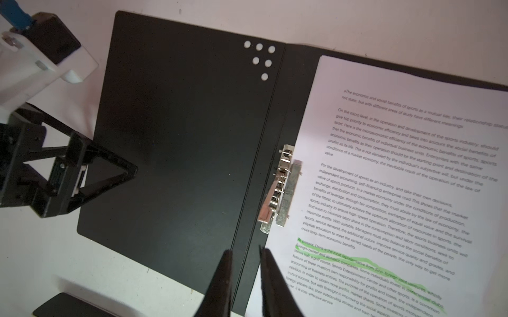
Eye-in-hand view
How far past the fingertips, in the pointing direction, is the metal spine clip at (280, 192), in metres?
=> 0.110 meters
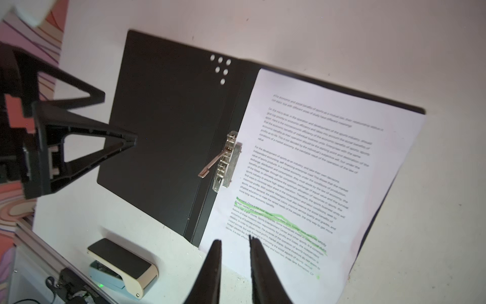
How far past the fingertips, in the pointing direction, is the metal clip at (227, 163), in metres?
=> 0.185 meters
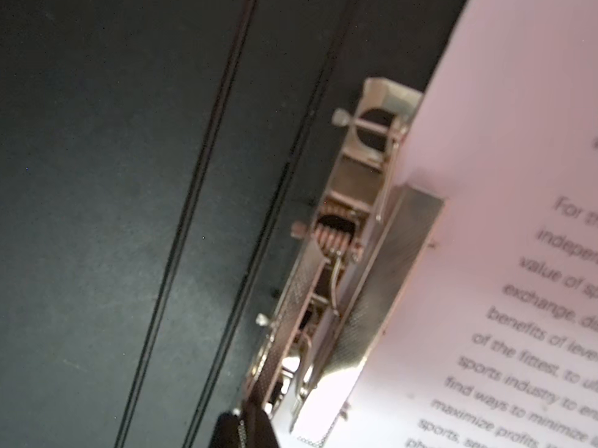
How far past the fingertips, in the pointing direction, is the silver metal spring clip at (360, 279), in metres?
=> 0.016 meters
